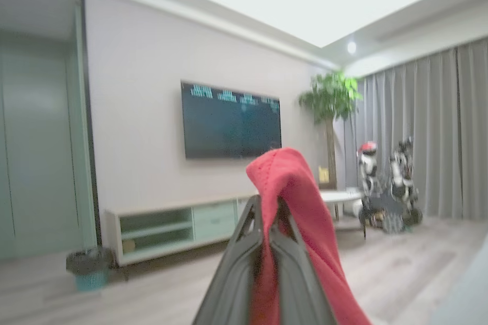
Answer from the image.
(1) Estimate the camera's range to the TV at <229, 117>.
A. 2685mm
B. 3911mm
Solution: A
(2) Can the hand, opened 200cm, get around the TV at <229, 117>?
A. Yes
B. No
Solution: A
